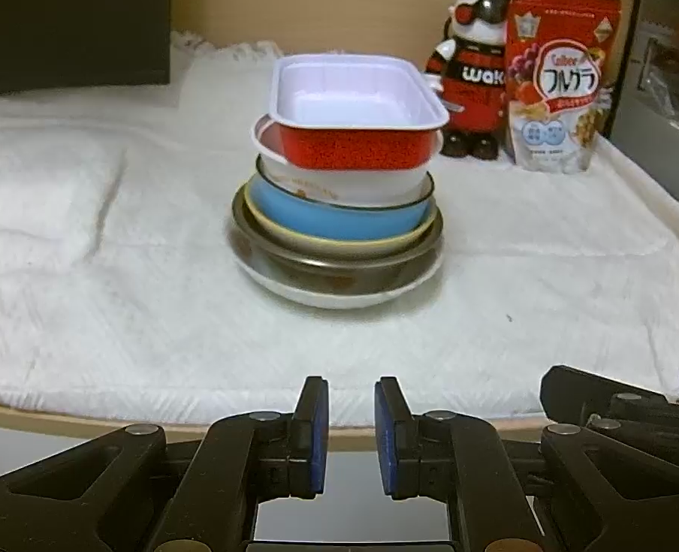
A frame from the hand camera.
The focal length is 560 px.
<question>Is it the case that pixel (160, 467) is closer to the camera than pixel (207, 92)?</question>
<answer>Yes.</answer>
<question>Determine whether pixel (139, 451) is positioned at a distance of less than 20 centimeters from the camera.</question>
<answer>Yes.</answer>
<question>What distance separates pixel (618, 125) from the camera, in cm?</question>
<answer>75.1 centimeters.</answer>
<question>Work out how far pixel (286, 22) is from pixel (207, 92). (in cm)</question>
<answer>15.9 centimeters.</answer>
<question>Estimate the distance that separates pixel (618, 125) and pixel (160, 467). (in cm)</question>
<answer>84.0 centimeters.</answer>
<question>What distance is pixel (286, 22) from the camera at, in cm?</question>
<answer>73.7 centimeters.</answer>
